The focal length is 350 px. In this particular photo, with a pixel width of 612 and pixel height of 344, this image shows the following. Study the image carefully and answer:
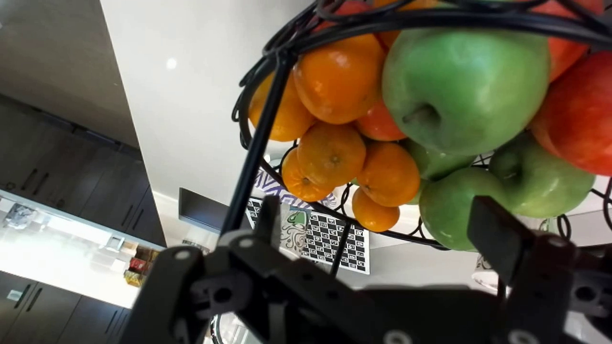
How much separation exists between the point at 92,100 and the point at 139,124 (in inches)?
119.35

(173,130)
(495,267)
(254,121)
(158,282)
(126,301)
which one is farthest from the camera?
(126,301)

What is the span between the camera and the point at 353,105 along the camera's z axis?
0.627 ft

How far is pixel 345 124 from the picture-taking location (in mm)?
274

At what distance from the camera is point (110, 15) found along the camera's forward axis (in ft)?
1.186

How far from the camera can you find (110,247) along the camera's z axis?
13.572ft

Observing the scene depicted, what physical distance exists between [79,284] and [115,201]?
3.255ft

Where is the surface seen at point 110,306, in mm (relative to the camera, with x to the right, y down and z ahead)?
(-2274, 1542, 4046)

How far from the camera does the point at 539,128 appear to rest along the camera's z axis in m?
0.217

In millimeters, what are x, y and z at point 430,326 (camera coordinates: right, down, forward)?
(29, 36, 83)

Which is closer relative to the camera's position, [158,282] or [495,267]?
[158,282]

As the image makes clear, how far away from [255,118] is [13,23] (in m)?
2.896

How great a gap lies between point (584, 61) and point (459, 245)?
0.165 meters

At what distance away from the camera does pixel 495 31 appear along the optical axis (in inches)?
5.38

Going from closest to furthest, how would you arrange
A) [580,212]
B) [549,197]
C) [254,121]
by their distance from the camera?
[254,121]
[549,197]
[580,212]

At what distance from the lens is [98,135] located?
4.027 meters

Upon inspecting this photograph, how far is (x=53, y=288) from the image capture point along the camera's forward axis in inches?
149.55

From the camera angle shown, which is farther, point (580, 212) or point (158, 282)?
point (580, 212)

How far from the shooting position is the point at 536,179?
28.4 cm

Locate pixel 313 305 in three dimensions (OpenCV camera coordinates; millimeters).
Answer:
(1, 31, 82)

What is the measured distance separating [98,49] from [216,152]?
2.187 m

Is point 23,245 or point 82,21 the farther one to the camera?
point 23,245

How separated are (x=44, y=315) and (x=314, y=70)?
15.620 ft
